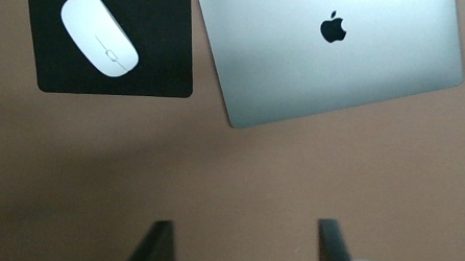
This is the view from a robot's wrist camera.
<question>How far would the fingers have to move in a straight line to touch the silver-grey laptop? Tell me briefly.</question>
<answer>Measured from the fingertips, the silver-grey laptop is 37.2 centimeters away.</answer>
